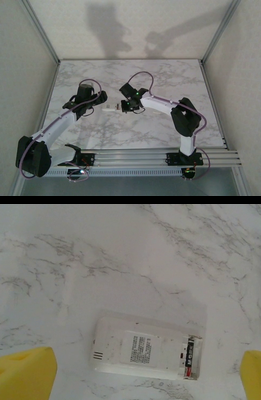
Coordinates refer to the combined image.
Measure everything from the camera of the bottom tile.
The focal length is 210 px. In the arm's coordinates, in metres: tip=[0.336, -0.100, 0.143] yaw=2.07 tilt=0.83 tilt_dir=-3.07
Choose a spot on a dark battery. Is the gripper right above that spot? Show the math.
Dark battery: at (189, 357)
Going straight down, the gripper lands at: (99, 349)
Error right in the picture ≈ 0.104 m
Error up in the picture ≈ -0.009 m
Picture right, in the arm's axes = (cos(yaw), sin(yaw)) = (cos(2.07), sin(2.07)) = (-0.479, 0.878)
Picture up, in the arm's axes = (-sin(yaw), cos(yaw)) = (-0.878, -0.479)
Move = error right * picture right + error up * picture up = 0.104 * (-0.479, 0.878) + (-0.009) * (-0.878, -0.479) = (-0.042, 0.096) m
New position = tip + move = (0.336, -0.100) + (-0.042, 0.096) = (0.294, -0.004) m
Length of the move = sqrt((-0.042)^2 + 0.096^2) = 0.105 m
Lined up (within 0.02 m)? 0.105 >= 0.02, so no
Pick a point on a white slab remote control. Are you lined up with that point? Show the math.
White slab remote control: at (136, 349)
Going straight down, the gripper lands at: (99, 349)
Error right in the picture ≈ 0.038 m
Error up in the picture ≈ 0.001 m
Picture right, in the arm's axes = (cos(yaw), sin(yaw)) = (cos(2.07), sin(2.07)) = (-0.479, 0.878)
Picture up, in the arm's axes = (-sin(yaw), cos(yaw)) = (-0.878, -0.479)
Move = error right * picture right + error up * picture up = 0.038 * (-0.479, 0.878) + 0.001 * (-0.878, -0.479) = (-0.019, 0.033) m
New position = tip + move = (0.336, -0.100) + (-0.019, 0.033) = (0.317, -0.067) m
Length of the move = sqrt((-0.019)^2 + 0.033^2) = 0.038 m
Lined up (within 0.02 m)? 0.038 >= 0.02, so no
